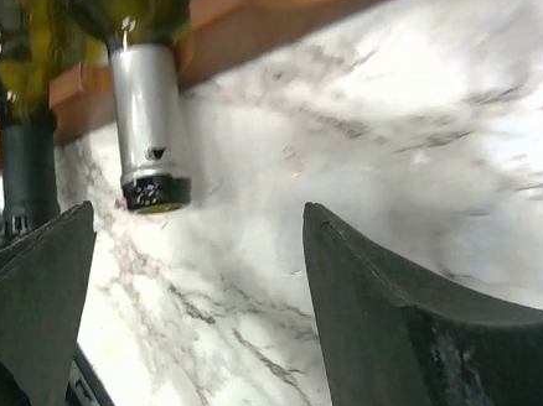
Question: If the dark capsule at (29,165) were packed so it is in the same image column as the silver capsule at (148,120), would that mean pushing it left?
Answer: no

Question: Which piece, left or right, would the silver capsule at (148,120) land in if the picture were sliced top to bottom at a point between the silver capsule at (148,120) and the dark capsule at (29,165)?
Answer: right

